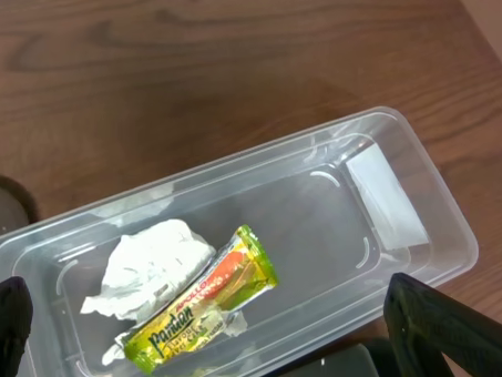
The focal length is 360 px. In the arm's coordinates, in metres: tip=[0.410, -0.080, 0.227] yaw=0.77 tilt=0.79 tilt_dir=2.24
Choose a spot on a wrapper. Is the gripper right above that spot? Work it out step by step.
Wrapper: pixel (204, 301)
Going straight down, the gripper lands at: (176, 308)
Error right in the picture: about 0.021 m
Error up in the picture: about 0.006 m
Picture right, in the arm's axes = (cos(yaw), sin(yaw)) = (cos(0.77), sin(0.77)) = (0.718, 0.696)
Picture up, in the arm's axes = (-sin(yaw), cos(yaw)) = (-0.696, 0.718)
Move = error right * picture right + error up * picture up = 0.021 * (0.718, 0.696) + 0.006 * (-0.696, 0.718) = (0.011, 0.019) m
Goal = tip + move = (0.410, -0.080) + (0.011, 0.019) = (0.421, -0.061) m
Distance to move = sqrt(0.011^2 + 0.019^2) = 0.022 m
Lined up (within 0.02 m)? 0.022 >= 0.02, so no
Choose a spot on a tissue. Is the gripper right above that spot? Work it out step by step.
Tissue: pixel (150, 268)
Going straight down, the gripper lands at: (176, 308)
Error right in the picture: about -0.022 m
Error up in the picture: about 0.030 m
Picture right, in the arm's axes = (cos(yaw), sin(yaw)) = (cos(0.77), sin(0.77)) = (0.718, 0.696)
Picture up, in the arm's axes = (-sin(yaw), cos(yaw)) = (-0.696, 0.718)
Move = error right * picture right + error up * picture up = -0.022 * (0.718, 0.696) + 0.030 * (-0.696, 0.718) = (-0.037, 0.006) m
Goal = tip + move = (0.410, -0.080) + (-0.037, 0.006) = (0.373, -0.074) m
Distance to move = sqrt((-0.037)^2 + 0.006^2) = 0.037 m
Lined up (within 0.02 m)? 0.037 >= 0.02, so no
